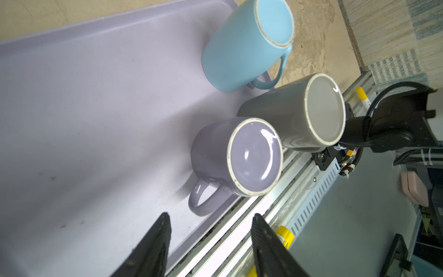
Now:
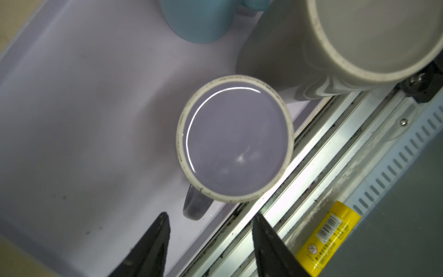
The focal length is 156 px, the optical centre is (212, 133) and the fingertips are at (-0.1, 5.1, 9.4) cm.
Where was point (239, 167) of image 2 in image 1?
[254, 173]
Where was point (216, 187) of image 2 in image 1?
[241, 181]
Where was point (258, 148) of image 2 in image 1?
[265, 165]
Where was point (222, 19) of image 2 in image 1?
[242, 83]
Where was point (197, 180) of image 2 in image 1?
[233, 174]
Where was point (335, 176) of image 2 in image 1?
[280, 208]
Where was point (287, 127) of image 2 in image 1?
[280, 157]
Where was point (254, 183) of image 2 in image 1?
[260, 186]
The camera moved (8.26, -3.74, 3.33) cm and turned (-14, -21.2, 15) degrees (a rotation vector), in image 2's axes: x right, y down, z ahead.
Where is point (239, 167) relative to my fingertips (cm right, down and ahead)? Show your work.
Match in image 1: (254, 173)
Lens distortion: small
With the camera's turn undone = (254, 173) rotated by (14, 21.2, -15) degrees = (330, 115)
Disparity in x = 330 - 239 = 91 px
Pixels from centre = 330 - 212 = 118 px
Depth = (focal length * move right - pixels from centre * move ahead) / disparity = (156 * 8.26 - 118 * 3.33) / 91 = (1288.56 - 392.94) / 91 = 895.62 / 91 = 9.8 cm
Right of the camera = (x - centre x) * depth / focal length = (239 - 212) * 9.8 / 156 = 1.7 cm
Down from the camera = (y - centre y) * depth / focal length = (167 - 133) * 9.8 / 156 = 2.1 cm
Offset = (right, down, depth) - fingertips = (1.7, 2.1, 9.8) - (-0.1, 5.1, 9.4) = (1.8, -3.0, 0.4) cm
Between the fingers? no
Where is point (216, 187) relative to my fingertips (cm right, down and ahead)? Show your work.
Match in image 1: (241, 181)
Lens distortion: small
With the camera's turn undone = (241, 181) rotated by (14, 21.2, -15) degrees = (314, 128)
Disparity in x = 314 - 216 = 98 px
Pixels from centre = 314 - 212 = 102 px
Depth = (focal length * move right - pixels from centre * move ahead) / disparity = (156 * 8.26 - 102 * 3.33) / 98 = (1288.56 - 339.66) / 98 = 948.9 / 98 = 9.7 cm
Right of the camera ~ 0.2 cm
Down from the camera ~ 3.1 cm
Offset = (right, down, depth) - fingertips = (0.2, 3.1, 9.7) - (-0.1, 5.1, 9.4) = (0.3, -2.0, 0.3) cm
Between the fingers? maybe
